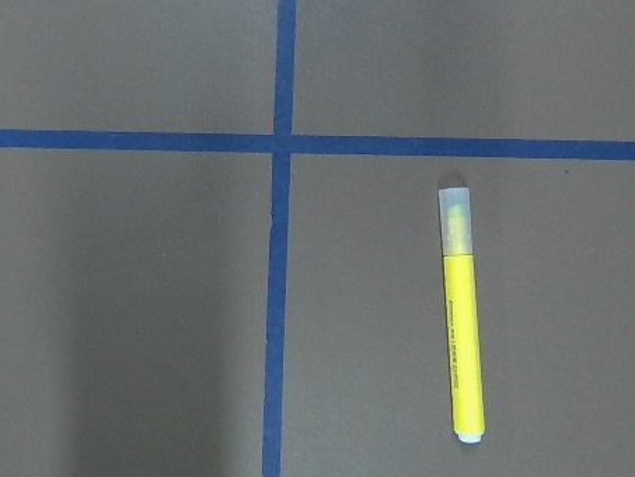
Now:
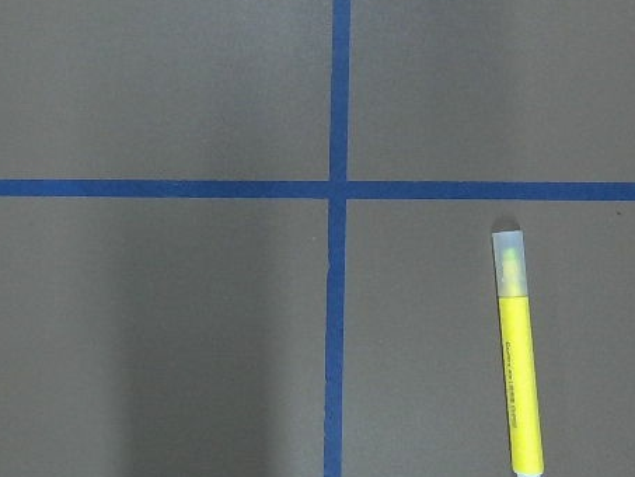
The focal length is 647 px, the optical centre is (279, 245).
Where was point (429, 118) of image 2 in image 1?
[377, 71]
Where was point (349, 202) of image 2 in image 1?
[293, 157]
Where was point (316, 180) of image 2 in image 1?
[259, 133]
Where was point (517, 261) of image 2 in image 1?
[463, 219]
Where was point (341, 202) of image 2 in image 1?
[285, 157]
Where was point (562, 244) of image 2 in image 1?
[509, 203]
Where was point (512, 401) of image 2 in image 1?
[454, 361]
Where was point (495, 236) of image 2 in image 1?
[441, 193]
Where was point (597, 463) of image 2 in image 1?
[538, 424]
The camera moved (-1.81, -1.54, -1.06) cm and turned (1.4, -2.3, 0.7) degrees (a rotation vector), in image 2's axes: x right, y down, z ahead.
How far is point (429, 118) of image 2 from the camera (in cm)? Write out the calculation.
Same point in image 1: (377, 71)
Lens distortion: small
With the camera's turn undone = (377, 71) rotated by (-1.4, 2.3, -0.7) degrees = (401, 85)
Parallax in y = 85 - 118 = -33 px
Pixels from centre = 85 - 245 = -160 px
Depth = (focal length · move down - pixels from centre · move ahead) / parallax = (647 · (-1.54) - (-160) · (-1.06)) / (-33) = (-996.38 - 169.6) / (-33) = -1165.98 / (-33) = 35.3 cm
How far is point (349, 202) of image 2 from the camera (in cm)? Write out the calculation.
Same point in image 1: (293, 157)
Lens distortion: small
With the camera's turn undone = (293, 157) rotated by (-1.4, 2.3, -0.7) degrees = (318, 173)
Parallax in x = 318 - 349 = -31 px
Pixels from centre = 318 - 279 = 39 px
Depth = (focal length · move right - pixels from centre · move ahead) / parallax = (647 · (-1.81) - 39 · (-1.06)) / (-31) = (-1171.07 - (-41.34)) / (-31) = -1129.73 / (-31) = 36.4 cm
